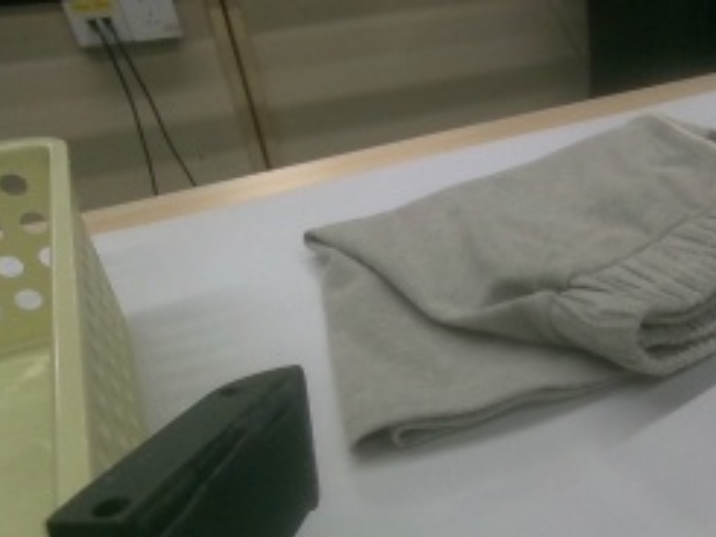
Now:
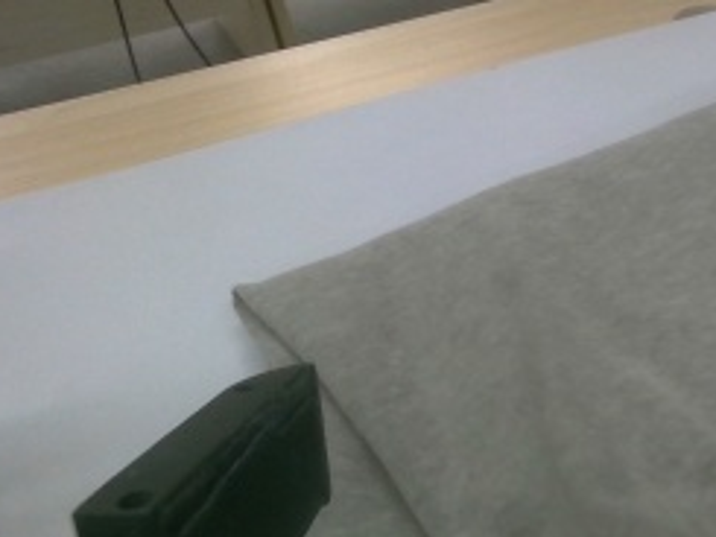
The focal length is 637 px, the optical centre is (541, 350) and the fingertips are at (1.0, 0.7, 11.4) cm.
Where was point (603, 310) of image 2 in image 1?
[506, 222]
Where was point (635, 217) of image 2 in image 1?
[526, 190]
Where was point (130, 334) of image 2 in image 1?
[242, 259]
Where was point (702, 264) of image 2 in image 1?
[562, 203]
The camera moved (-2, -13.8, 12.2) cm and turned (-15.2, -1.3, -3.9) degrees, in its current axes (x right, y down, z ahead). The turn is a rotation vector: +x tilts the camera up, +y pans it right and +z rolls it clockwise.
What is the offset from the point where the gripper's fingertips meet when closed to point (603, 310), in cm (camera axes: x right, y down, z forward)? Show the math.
Same point in image 1: (506, 222)
Lens distortion: small
Without the rotation = (506, 222) rotated by (15.2, 1.3, 3.9) degrees = (534, 30)
Parallax in y = 30 - 310 = -280 px
Pixels from centre = 30 - 350 = -320 px
Depth = (focal length * move down - pixels from centre * move ahead) / parallax = (637 * (-13.8) - (-320) * 12.2) / (-280) = (-8790.6 - (-3904)) / (-280) = -4886.6 / (-280) = 17.5 cm
Right of the camera = (x - centre x) * depth / focal length = (603 - 541) * 17.5 / 637 = 1.7 cm
Down from the camera = (y - centre y) * depth / focal length = (310 - 350) * 17.5 / 637 = -1.1 cm
Offset = (right, down, depth) - fingertips = (1.7, -1.1, 17.5) - (1.0, 0.7, 11.4) = (0.7, -1.8, 6.1) cm
Is that point where the fingertips would close? no
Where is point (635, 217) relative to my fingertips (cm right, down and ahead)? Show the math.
Same point in image 1: (526, 190)
Lens distortion: small
Without the rotation = (526, 190) rotated by (15.2, 1.3, 3.9) degrees = (558, -8)
Parallax in y = -8 - 217 = -225 px
Pixels from centre = -8 - 350 = -358 px
Depth = (focal length * move down - pixels from centre * move ahead) / parallax = (637 * (-13.8) - (-358) * 12.2) / (-225) = (-8790.6 - (-4367.6)) / (-225) = -4423 / (-225) = 19.7 cm
Right of the camera = (x - centre x) * depth / focal length = (635 - 541) * 19.7 / 637 = 2.9 cm
Down from the camera = (y - centre y) * depth / focal length = (217 - 350) * 19.7 / 637 = -4.1 cm
Offset = (right, down, depth) - fingertips = (2.9, -4.1, 19.7) - (1.0, 0.7, 11.4) = (1.9, -4.8, 8.3) cm
Is that point where the fingertips would close? no
